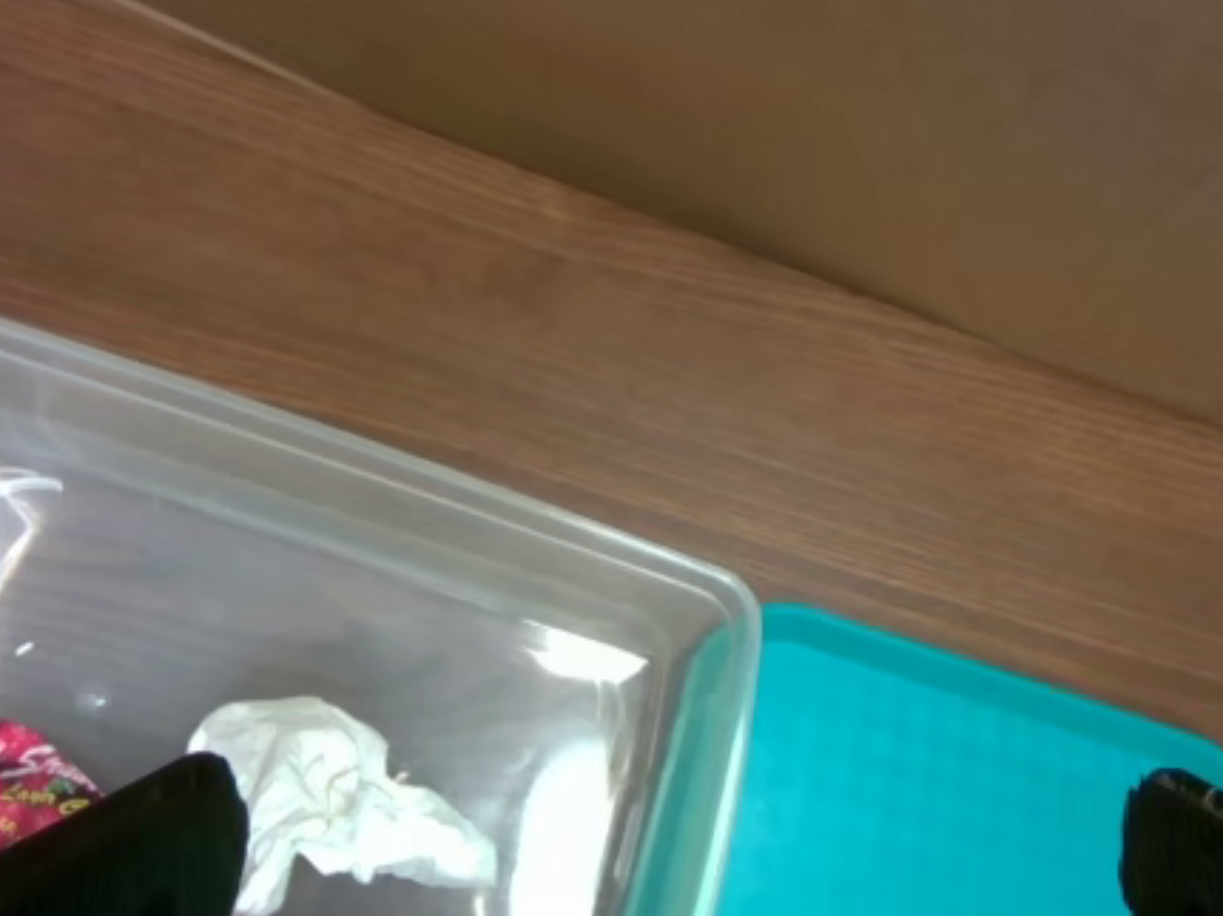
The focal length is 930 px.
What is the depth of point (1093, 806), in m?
0.44
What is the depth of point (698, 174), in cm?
47.3
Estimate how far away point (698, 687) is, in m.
0.37
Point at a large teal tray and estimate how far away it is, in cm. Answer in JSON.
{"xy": [942, 778], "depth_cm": 42.6}
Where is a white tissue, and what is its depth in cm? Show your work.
Pixel: (365, 823)
Endpoints: (327, 703), (353, 875)
Size in pixels = sqrt((353 - 327)**2 + (875 - 703)**2) = 174 px
Actual size ~ 5.9 cm
Depth = focal length * actual size / size in pixels = 930 * 5.9 / 174 = 31.5 cm
